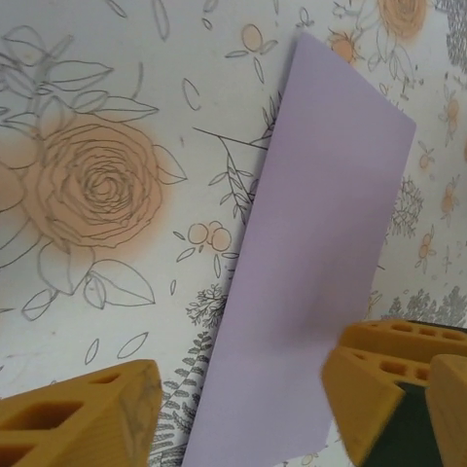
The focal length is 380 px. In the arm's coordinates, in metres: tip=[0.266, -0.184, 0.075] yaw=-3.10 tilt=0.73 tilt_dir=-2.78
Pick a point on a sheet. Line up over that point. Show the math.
Sheet: pixel (280, 423)
Going straight down, the gripper lands at: (178, 297)
Gap right in the image ≈ 0.048 m
Gap up in the image ≈ -0.083 m
Image right, in the arm's axes = (cos(yaw), sin(yaw)) = (cos(-3.10), sin(-3.10)) = (-0.999, -0.042)
Image up, in the arm's axes = (-sin(yaw), cos(yaw)) = (0.042, -0.999)
Move = gap right × image right + gap up × image up = 0.048 × (-0.999, -0.042) + (-0.083) × (0.042, -0.999) = (-0.051, 0.081) m
Goal = tip + move = (0.266, -0.184) + (-0.051, 0.081) = (0.215, -0.103) m
Distance to move = √((-0.051)² + 0.081²) = 0.096 m
Lined up to begin with (within 0.02 m)? 0.096 ≥ 0.02, so no
